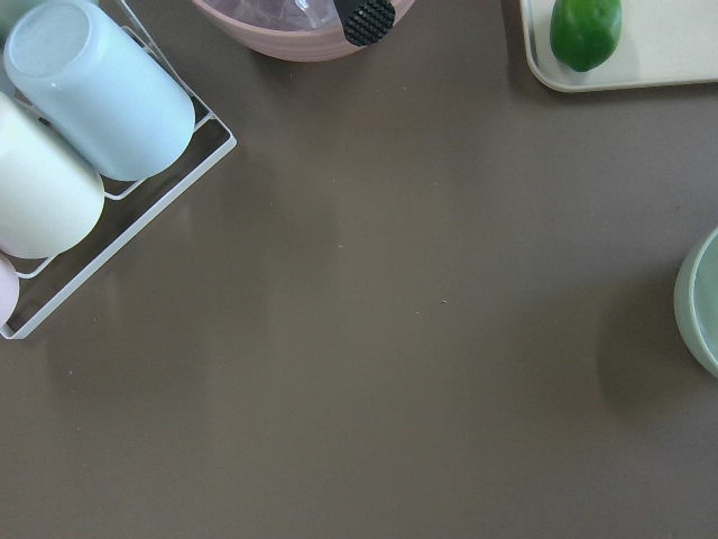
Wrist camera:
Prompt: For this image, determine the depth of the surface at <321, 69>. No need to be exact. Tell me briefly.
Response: 17 in from the camera.

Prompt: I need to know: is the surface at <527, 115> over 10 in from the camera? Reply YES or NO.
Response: YES.

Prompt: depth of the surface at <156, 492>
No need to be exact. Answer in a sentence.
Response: It's about 15 in away.

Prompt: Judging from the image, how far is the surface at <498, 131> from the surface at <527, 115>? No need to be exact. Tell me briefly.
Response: Roughly 1 in in a straight line.

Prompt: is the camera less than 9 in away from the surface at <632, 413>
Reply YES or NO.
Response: NO.

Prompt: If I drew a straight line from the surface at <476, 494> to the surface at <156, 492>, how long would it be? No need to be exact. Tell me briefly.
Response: Around 9 in.

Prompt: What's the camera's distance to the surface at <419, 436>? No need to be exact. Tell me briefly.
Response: 15 in, roughly.

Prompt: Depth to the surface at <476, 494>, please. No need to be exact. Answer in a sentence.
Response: It's about 15 in away.

